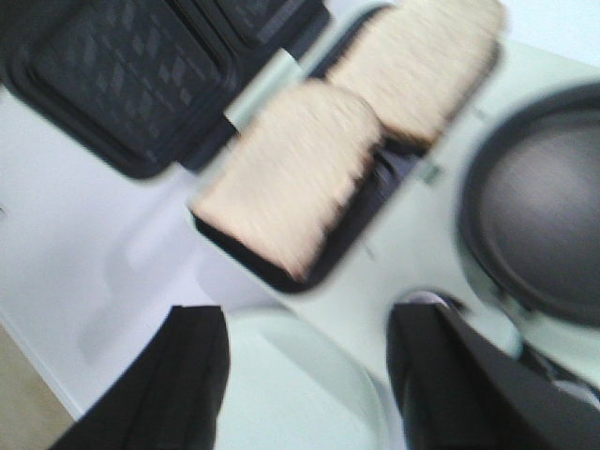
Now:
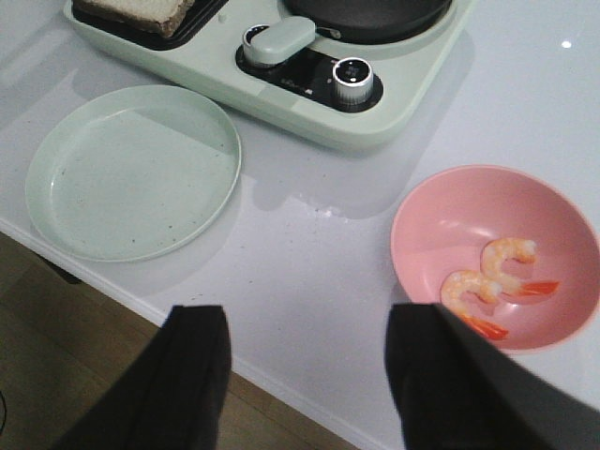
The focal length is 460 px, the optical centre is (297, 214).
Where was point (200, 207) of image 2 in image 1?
out of view
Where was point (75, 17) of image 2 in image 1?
[196, 228]
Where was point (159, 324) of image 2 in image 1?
out of view
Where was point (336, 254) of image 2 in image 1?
out of view
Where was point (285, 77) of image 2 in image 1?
hidden
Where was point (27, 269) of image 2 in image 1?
hidden
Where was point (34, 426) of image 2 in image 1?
out of view
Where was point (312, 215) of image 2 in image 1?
out of view
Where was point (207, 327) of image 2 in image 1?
on the gripper
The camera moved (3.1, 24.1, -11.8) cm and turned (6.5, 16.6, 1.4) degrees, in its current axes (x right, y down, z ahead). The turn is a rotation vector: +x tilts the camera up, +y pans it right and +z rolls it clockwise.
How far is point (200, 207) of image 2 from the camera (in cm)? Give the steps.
Match in image 1: out of view, so can't triangulate
Estimated depth: about 39.3 cm
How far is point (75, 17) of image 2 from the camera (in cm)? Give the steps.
Match in image 1: (196, 228)
Lens distortion: small
Corrected for the turn = (196, 228) rotated by (-6.5, -16.6, -1.4) degrees = (41, 290)
Disparity in y = 290 - 17 = 273 px
Pixels from centre = 290 - 214 = 76 px
Depth = (focal length * move down - pixels from centre * move ahead) / disparity = (460 * 24.1 - 76 * (-11.8)) / 273 = (11086 - (-896.8)) / 273 = 11982.8 / 273 = 43.9 cm
